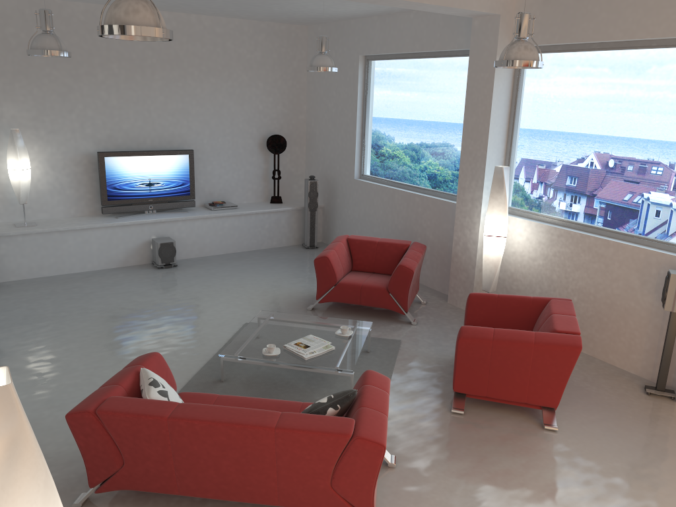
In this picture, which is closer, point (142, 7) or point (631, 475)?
point (142, 7)

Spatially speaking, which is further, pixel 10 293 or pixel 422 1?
pixel 10 293

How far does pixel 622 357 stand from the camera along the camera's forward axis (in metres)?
5.59

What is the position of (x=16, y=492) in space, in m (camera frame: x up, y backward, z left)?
(-0.58, -1.41, 0.78)

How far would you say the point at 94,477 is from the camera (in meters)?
3.44

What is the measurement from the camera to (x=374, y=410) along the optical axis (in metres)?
3.39

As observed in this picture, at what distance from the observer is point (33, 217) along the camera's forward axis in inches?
316

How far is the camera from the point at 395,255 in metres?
7.04

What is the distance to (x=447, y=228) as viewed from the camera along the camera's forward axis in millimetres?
7384

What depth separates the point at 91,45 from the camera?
25.9 ft

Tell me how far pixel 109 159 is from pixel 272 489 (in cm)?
619

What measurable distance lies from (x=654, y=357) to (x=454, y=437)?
226 centimetres

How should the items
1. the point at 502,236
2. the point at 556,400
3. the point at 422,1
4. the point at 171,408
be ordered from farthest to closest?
1. the point at 502,236
2. the point at 422,1
3. the point at 556,400
4. the point at 171,408

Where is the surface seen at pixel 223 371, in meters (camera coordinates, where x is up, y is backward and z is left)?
(-1.02, -5.06, 0.99)

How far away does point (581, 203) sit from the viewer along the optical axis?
5906 millimetres

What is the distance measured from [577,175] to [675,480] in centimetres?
303

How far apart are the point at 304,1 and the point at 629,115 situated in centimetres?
390

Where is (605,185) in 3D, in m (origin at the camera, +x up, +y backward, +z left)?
(0.66, -5.67, -2.59)

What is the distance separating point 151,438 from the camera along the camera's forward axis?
3241 millimetres

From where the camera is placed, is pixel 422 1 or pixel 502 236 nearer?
pixel 422 1

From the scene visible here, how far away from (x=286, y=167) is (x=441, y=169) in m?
3.32

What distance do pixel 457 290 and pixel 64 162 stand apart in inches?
219

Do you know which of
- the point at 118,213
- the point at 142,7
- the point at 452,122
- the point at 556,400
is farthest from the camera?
the point at 118,213
